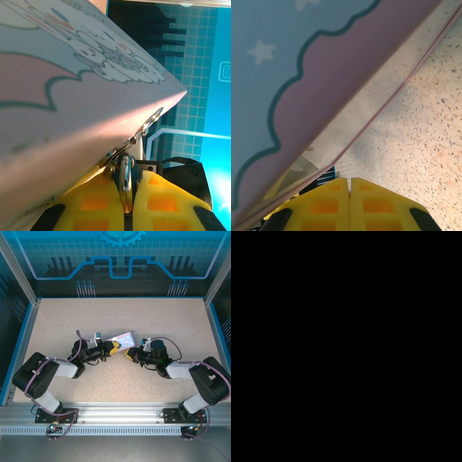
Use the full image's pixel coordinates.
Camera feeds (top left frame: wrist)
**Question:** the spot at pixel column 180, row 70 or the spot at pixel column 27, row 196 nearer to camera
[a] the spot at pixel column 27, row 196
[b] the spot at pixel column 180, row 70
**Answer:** [a]

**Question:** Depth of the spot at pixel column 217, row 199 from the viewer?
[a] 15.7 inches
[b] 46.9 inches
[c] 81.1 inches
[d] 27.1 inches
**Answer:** [d]

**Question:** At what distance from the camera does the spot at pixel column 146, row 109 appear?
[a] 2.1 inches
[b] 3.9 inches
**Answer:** [b]

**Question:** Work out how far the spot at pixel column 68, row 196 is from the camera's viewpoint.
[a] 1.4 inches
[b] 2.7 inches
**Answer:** [b]

